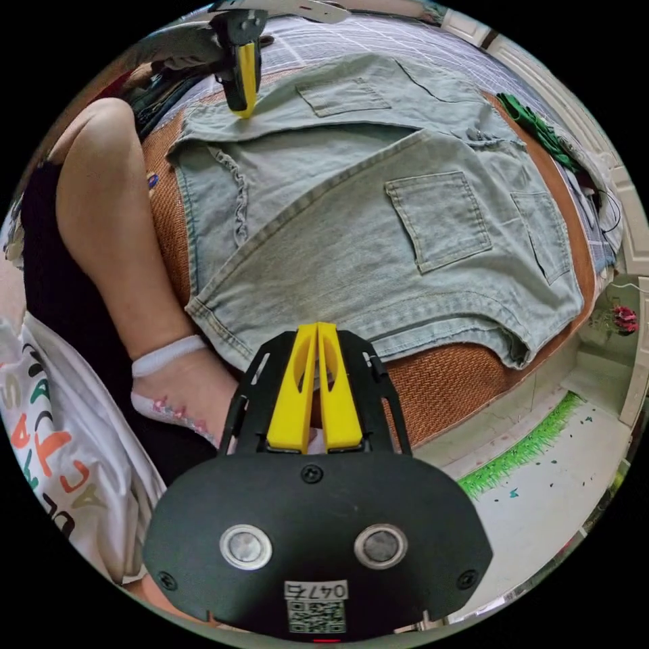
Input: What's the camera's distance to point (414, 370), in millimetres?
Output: 241mm.
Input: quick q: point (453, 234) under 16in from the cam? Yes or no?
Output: Yes.
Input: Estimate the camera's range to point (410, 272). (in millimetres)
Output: 220mm.
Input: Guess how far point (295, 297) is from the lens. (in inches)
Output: 8.8in.
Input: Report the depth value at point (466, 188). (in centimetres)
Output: 18.6cm.
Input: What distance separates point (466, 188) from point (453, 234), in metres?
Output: 0.085m.
